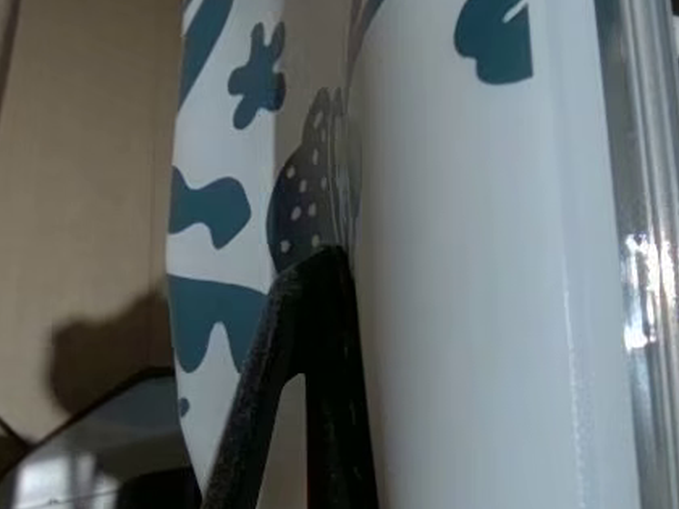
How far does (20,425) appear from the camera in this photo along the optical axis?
99.5cm

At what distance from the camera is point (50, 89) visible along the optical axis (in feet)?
3.882

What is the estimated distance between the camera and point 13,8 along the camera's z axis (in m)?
0.343

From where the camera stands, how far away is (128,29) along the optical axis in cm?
126.2

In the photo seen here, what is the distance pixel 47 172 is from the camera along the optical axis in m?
1.134

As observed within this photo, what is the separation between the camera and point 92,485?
2.442 ft
